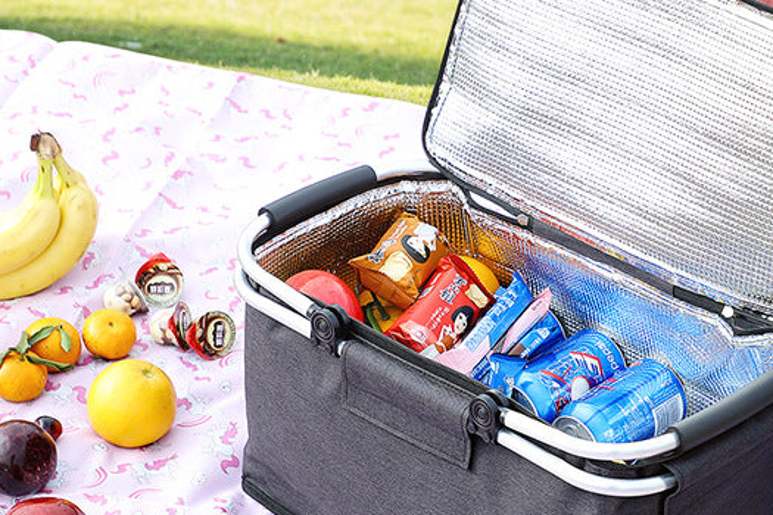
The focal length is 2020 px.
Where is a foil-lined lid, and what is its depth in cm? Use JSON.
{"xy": [657, 119], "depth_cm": 167.8}
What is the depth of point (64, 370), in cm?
186.0
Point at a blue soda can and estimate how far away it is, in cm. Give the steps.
Position in the image: (627, 406)
Opposite edges: (555, 425), (682, 387)
Size in pixels = sqrt((682 - 555)**2 + (425 - 387)**2) = 133 px
Physical size ~ 10.5 cm
Distance = focal length * physical size / size in pixels = 2020 * 10.5 / 133 = 159.5 cm
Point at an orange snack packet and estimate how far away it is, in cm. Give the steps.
Position in the image: (401, 261)
Opposite edges: (373, 292), (435, 227)
Size in pixels = sqrt((435 - 373)**2 + (292 - 227)**2) = 90 px
Physical size ~ 7.9 cm
Distance = focal length * physical size / size in pixels = 2020 * 7.9 / 90 = 177.3 cm
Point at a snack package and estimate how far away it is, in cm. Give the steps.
Position in the image: (442, 308)
Opposite edges: (408, 346), (474, 274)
Size in pixels = sqrt((474 - 408)**2 + (346 - 274)**2) = 98 px
Physical size ~ 8.4 cm
Distance = focal length * physical size / size in pixels = 2020 * 8.4 / 98 = 173.1 cm
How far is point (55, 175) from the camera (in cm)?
198.5
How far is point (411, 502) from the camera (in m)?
1.588
